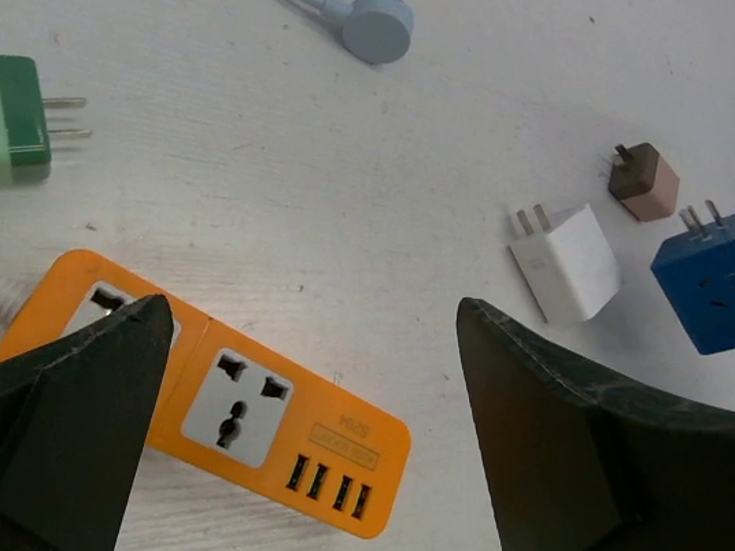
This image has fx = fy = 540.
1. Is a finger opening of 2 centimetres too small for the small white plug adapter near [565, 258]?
yes
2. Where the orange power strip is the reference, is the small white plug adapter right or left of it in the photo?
right
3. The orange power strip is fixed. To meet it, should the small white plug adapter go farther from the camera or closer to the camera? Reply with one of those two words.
closer
